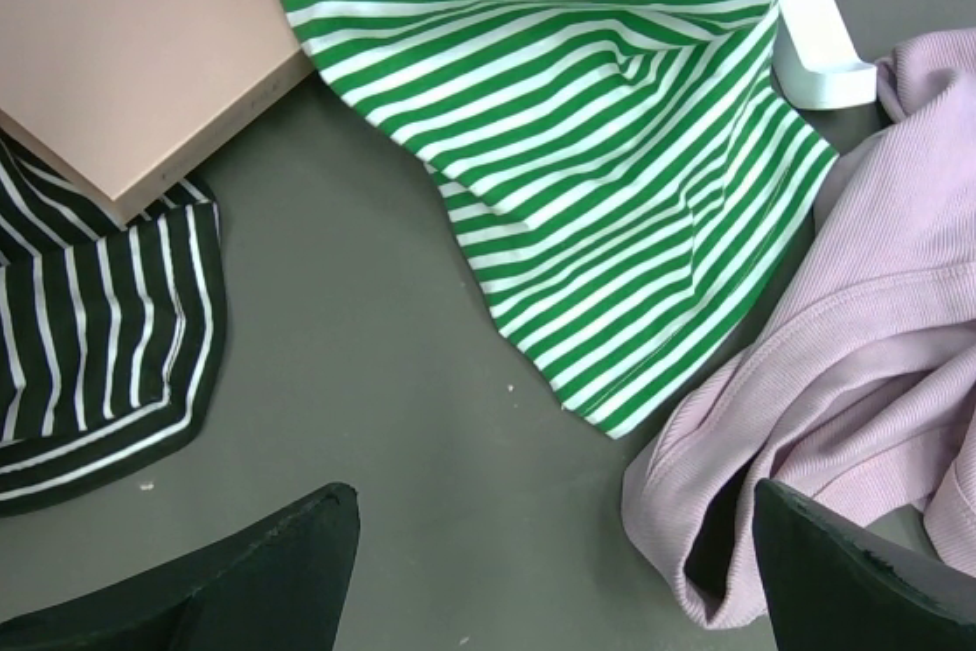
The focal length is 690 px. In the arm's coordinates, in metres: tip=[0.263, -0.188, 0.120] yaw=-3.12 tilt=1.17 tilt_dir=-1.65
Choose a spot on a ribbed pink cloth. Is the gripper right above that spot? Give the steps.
Ribbed pink cloth: at (920, 370)
Where the gripper would land: (495, 542)
Error right in the picture ≈ 0.169 m
Error up in the picture ≈ 0.069 m
Picture right, in the arm's axes = (cos(yaw), sin(yaw)) = (cos(-3.12), sin(-3.12)) = (-1.000, -0.022)
Picture up, in the arm's axes = (-sin(yaw), cos(yaw)) = (0.022, -1.000)
Move = error right * picture right + error up * picture up = 0.169 * (-1.000, -0.022) + 0.069 * (0.022, -1.000) = (-0.167, -0.073) m
Target = tip + move = (0.263, -0.188) + (-0.167, -0.073) = (0.096, -0.261) m
Distance to move = sqrt((-0.167)^2 + (-0.073)^2) = 0.182 m
Lined up (within 0.02 m)? 0.182 >= 0.02, so no
